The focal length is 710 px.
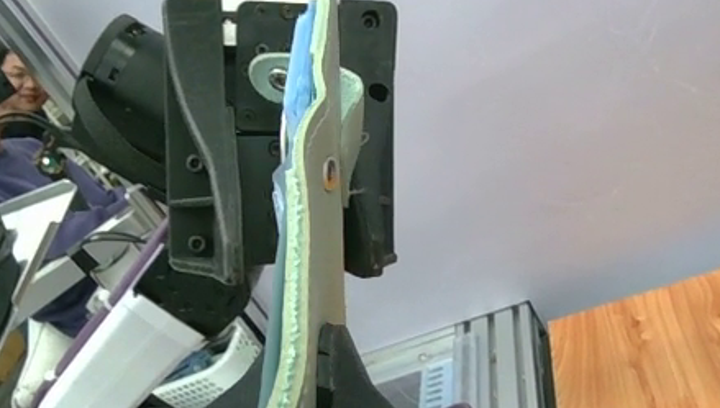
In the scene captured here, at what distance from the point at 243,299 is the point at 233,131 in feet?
0.597

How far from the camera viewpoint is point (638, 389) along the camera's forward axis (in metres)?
0.620

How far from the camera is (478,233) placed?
0.753 meters

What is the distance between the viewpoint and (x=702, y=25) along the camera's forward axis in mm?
613

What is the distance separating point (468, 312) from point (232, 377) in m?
0.295

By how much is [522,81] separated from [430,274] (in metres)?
0.242

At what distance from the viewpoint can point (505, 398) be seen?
2.264 ft

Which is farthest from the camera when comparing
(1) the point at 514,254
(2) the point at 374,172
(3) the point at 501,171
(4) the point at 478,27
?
(1) the point at 514,254

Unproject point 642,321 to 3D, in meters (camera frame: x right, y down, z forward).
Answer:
(0.273, 0.115, 0.682)

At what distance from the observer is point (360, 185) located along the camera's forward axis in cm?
22.1

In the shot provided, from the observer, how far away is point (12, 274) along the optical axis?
0.577 metres

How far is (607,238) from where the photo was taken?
73.4cm

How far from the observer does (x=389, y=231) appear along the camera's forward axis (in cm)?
21.6

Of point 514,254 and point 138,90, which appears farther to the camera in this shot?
point 514,254

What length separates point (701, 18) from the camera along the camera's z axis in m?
0.610

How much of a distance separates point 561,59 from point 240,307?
39.8 cm

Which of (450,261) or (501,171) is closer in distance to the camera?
(501,171)

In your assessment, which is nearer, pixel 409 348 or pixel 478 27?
pixel 478 27

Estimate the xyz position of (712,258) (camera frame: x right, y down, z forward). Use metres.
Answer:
(0.361, 0.056, 0.725)

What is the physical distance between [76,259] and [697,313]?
2.067ft

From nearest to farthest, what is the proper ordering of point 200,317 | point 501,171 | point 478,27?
point 200,317 < point 478,27 < point 501,171

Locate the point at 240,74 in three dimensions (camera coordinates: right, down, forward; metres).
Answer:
(-0.041, -0.044, 0.246)

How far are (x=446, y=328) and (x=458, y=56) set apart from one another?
1.073 feet
